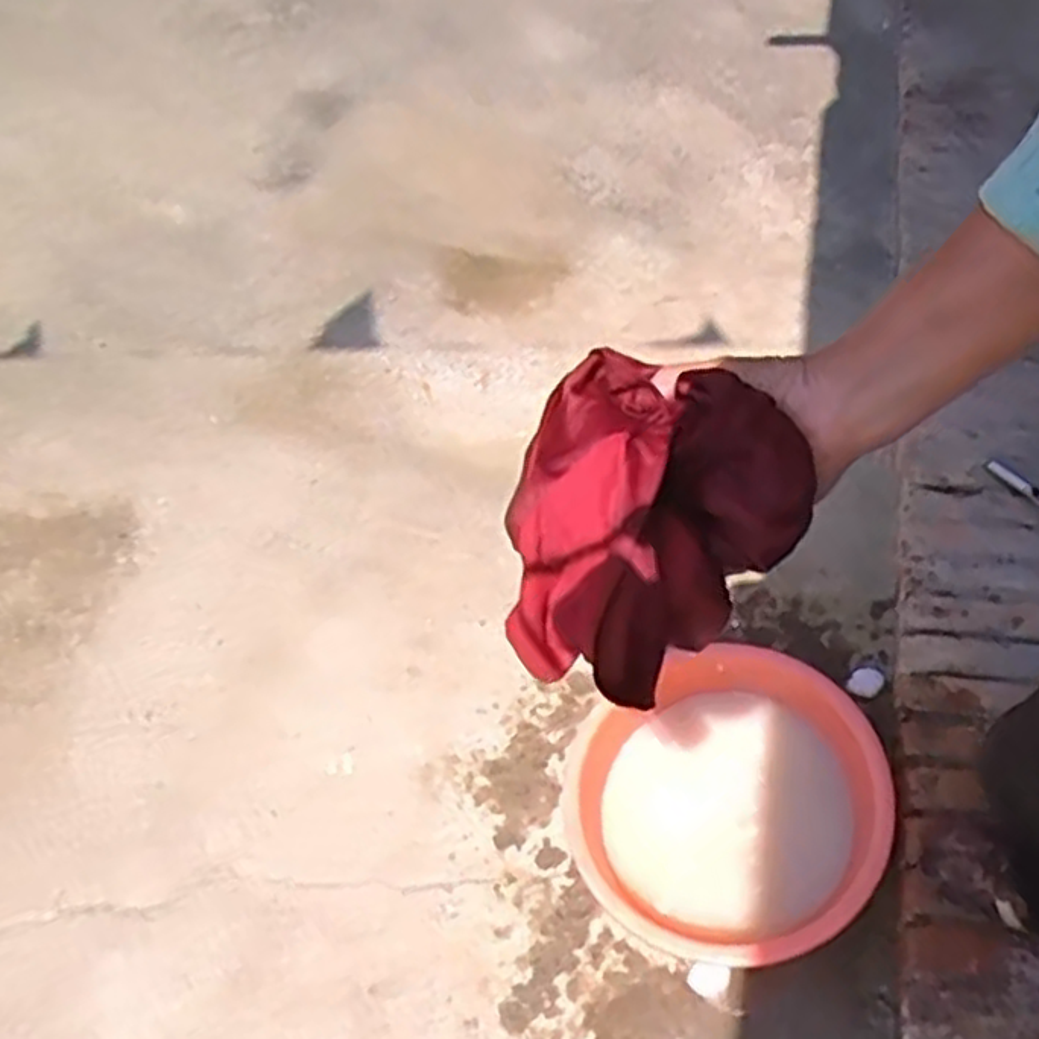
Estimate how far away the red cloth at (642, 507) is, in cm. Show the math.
Edge pixels: (638, 359), (638, 709)
True size ≈ 17.2 cm
Size in pixels = 709 − 359 = 350 px
Focal length ≈ 970 px
Depth = focal length × true size ÷ size in pixels = 970 × 17.2 ÷ 350 = 47.7 cm
